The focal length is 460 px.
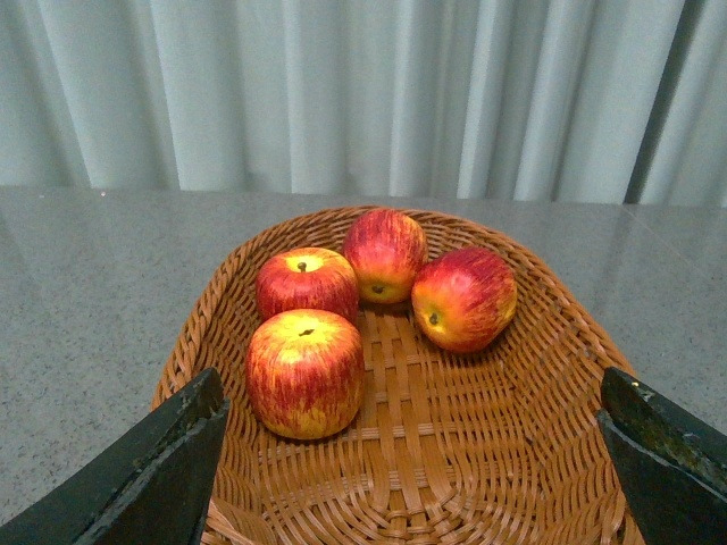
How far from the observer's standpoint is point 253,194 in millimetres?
648

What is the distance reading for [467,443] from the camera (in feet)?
0.85

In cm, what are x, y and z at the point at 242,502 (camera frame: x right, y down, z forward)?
(-5.6, 10.3, 20.7)

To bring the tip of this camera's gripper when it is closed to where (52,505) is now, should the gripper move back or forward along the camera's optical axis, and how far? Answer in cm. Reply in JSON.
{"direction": "back", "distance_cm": 4.1}

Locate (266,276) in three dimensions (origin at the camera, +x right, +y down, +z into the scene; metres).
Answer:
(-0.065, -0.002, 0.303)

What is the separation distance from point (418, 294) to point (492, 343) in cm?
6.7

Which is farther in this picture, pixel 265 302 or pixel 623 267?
pixel 623 267

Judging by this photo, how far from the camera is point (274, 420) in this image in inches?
9.49

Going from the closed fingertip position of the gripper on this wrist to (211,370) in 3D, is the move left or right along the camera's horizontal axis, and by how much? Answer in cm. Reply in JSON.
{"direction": "left", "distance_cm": 4.2}

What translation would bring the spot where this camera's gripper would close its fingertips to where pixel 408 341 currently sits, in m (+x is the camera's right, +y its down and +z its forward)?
(0.025, 0.025, 0.241)

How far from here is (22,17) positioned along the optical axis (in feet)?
1.92

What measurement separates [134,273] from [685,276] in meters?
0.56

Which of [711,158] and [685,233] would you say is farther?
[711,158]

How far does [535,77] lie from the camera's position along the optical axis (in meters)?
0.59

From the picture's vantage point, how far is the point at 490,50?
1.828 ft

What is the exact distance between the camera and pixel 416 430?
0.876 feet

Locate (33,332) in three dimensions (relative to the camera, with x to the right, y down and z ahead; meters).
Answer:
(-0.267, 0.043, 0.364)

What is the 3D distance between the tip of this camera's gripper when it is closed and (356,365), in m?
0.15

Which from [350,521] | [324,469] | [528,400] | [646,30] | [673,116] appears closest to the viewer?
[350,521]

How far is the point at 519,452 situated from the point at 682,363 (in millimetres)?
182

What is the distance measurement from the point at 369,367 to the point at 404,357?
0.092 feet

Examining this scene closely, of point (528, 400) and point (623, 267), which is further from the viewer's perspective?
point (623, 267)

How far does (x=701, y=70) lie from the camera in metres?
0.56

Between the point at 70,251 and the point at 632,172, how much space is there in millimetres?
718

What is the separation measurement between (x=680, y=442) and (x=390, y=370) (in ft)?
0.80

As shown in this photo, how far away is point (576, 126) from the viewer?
63.3 cm

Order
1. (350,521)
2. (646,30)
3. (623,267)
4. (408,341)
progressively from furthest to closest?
1. (646,30)
2. (623,267)
3. (408,341)
4. (350,521)
